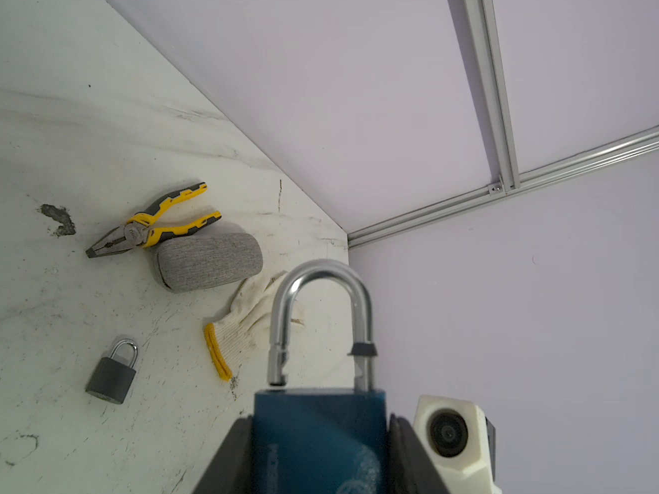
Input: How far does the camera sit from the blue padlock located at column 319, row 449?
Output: 9 cm
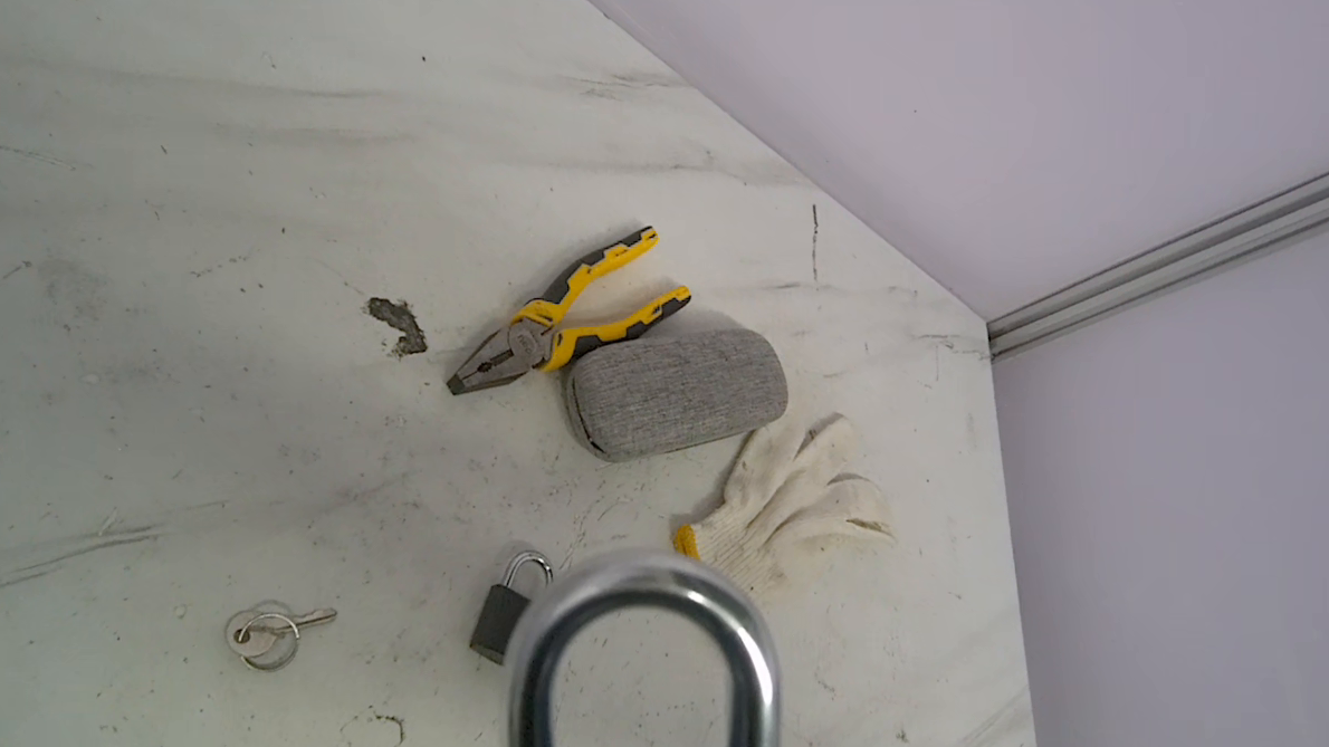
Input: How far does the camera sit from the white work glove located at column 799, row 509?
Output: 49 cm
